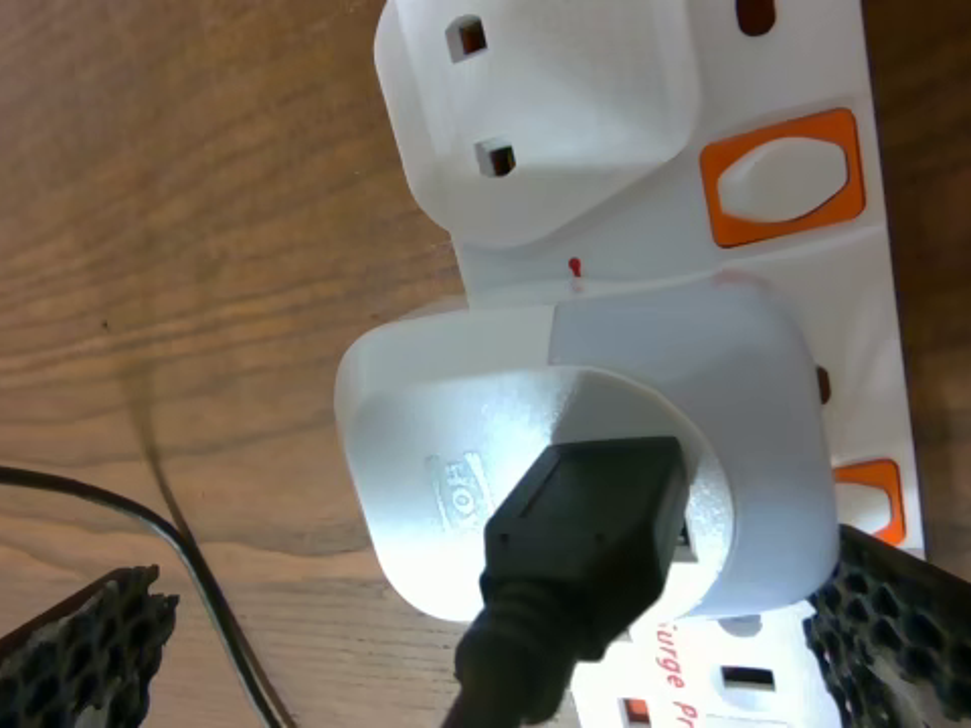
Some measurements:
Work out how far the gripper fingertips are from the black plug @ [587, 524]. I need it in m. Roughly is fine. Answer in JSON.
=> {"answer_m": 0.04}
